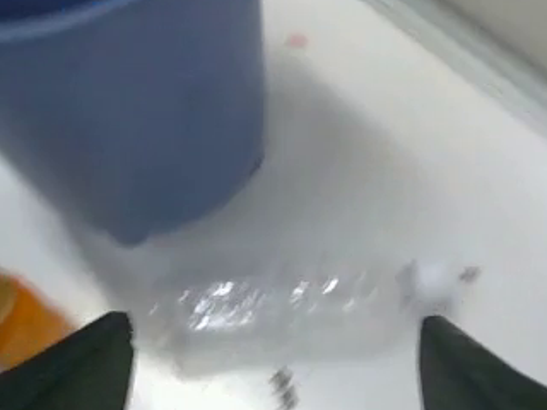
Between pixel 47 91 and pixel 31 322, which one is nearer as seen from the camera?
pixel 47 91

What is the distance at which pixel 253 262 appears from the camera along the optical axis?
53.5 cm

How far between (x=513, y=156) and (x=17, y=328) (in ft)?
1.338

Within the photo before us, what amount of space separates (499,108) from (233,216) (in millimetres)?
252

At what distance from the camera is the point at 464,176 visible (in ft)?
1.824

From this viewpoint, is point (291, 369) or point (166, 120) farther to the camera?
point (291, 369)

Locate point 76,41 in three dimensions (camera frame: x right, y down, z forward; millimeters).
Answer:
(-90, -75, 315)

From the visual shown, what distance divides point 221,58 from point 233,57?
0.013 meters

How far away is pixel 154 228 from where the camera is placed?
0.526 meters

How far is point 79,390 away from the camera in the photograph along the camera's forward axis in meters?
0.114

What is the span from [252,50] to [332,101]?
189 millimetres

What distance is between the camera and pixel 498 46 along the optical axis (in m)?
0.618

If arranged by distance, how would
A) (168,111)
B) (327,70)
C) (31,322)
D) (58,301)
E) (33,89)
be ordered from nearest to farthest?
(33,89) → (168,111) → (31,322) → (58,301) → (327,70)

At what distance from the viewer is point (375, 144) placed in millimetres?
579

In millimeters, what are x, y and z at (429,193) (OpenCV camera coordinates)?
(129, -9, 551)

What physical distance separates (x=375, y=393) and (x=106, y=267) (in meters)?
0.235

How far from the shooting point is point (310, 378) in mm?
487

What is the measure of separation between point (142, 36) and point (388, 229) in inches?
10.94

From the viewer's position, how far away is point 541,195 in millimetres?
542

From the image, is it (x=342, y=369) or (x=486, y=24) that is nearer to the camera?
(x=342, y=369)

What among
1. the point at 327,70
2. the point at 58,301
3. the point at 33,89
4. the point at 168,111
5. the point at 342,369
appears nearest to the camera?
the point at 33,89

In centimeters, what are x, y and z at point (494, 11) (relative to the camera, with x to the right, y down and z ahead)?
(20.1, -17.5, 60.8)

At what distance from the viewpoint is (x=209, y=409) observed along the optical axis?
1.585 ft
